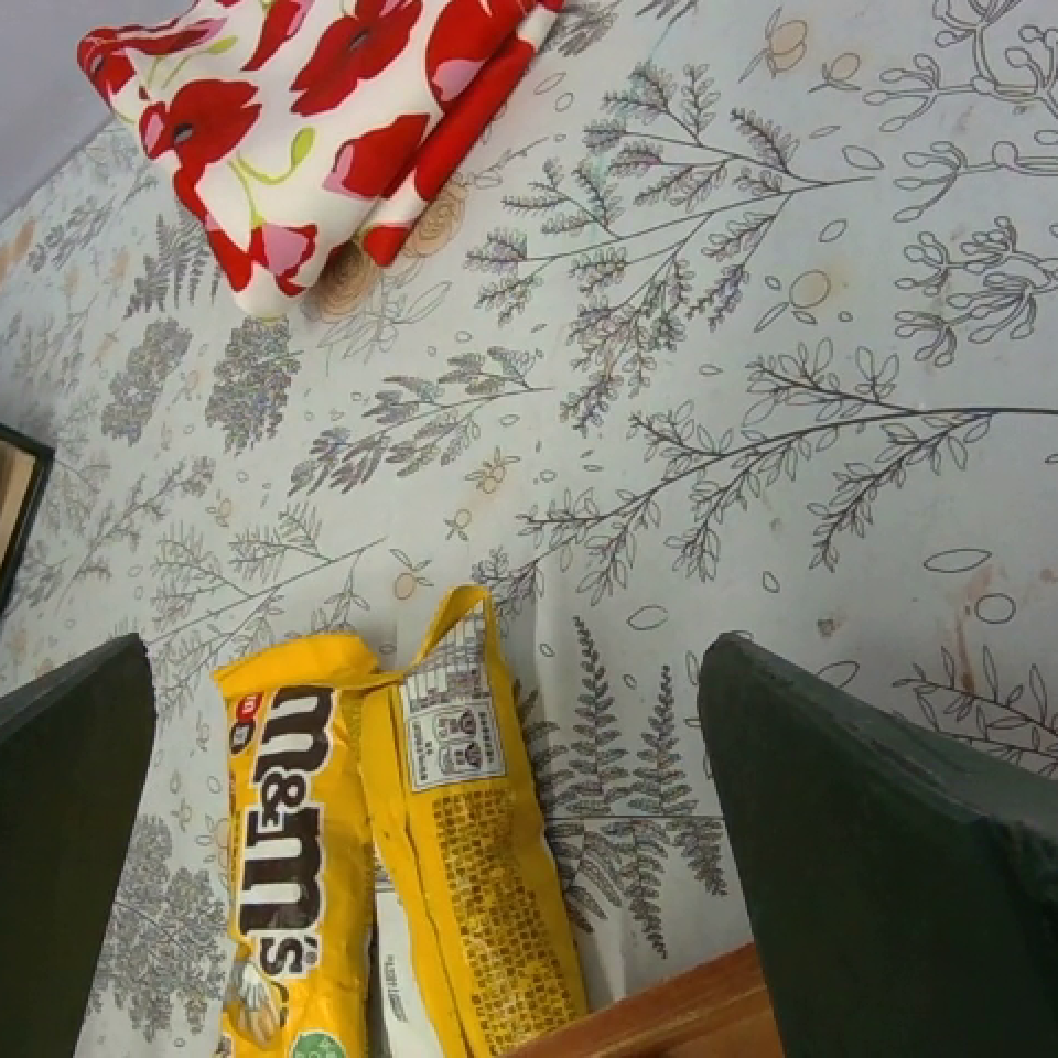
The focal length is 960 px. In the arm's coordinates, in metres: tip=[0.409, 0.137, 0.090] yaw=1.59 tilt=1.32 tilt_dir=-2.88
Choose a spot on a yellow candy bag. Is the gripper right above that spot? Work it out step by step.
Yellow candy bag: at (294, 1015)
Spot straight below the gripper: (701, 720)
Gap right in the picture ≈ -0.109 m
Gap up in the picture ≈ -0.064 m
Picture right, in the arm's axes = (cos(yaw), sin(yaw)) = (cos(1.59), sin(1.59)) = (-0.019, 1.000)
Picture up, in the arm's axes = (-sin(yaw), cos(yaw)) = (-1.000, -0.019)
Move = gap right * picture right + gap up * picture up = -0.109 * (-0.019, 1.000) + (-0.064) * (-1.000, -0.019) = (0.066, -0.108) m
Goal = tip + move = (0.409, 0.137) + (0.066, -0.108) = (0.475, 0.029) m
Distance to move = sqrt(0.066^2 + (-0.108)^2) = 0.127 m
Lined up (within 0.02 m)? 0.127 >= 0.02, so no
